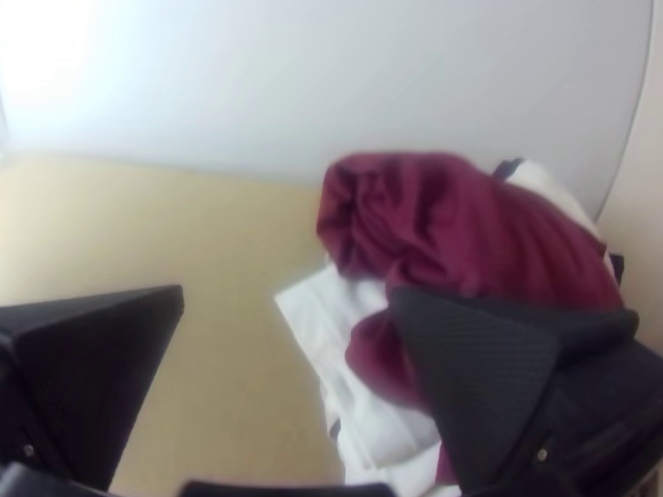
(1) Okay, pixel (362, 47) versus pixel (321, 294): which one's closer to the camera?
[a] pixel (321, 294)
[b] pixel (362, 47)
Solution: [a] pixel (321, 294)
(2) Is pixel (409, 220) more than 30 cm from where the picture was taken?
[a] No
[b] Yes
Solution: [a] No
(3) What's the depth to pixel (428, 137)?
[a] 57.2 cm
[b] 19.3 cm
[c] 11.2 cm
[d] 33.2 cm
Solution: [a] 57.2 cm
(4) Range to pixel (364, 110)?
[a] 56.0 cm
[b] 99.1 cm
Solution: [a] 56.0 cm
